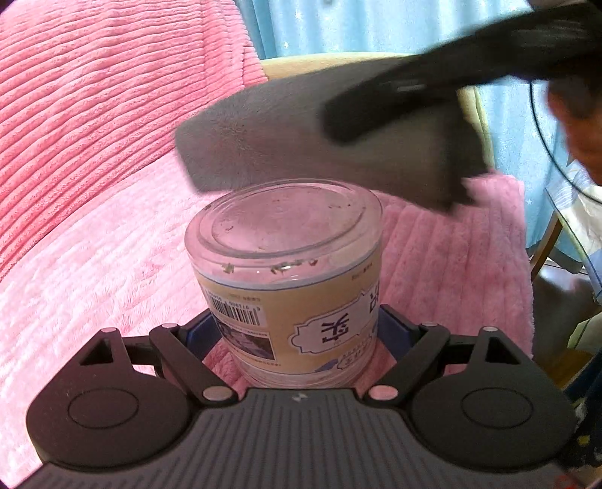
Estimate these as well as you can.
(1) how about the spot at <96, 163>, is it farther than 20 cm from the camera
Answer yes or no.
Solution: Yes.
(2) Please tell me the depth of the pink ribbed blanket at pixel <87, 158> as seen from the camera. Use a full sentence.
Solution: Along the camera's viewing axis, the pink ribbed blanket at pixel <87, 158> is 30.8 cm out.
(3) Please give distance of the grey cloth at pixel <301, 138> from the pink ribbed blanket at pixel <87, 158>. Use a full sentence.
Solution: Going straight from the grey cloth at pixel <301, 138> to the pink ribbed blanket at pixel <87, 158> covers 37.7 cm.
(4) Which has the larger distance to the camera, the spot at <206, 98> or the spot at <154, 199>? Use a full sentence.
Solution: Depth comparison of the spot at <206, 98> and the spot at <154, 199>: the farther is the spot at <206, 98>.
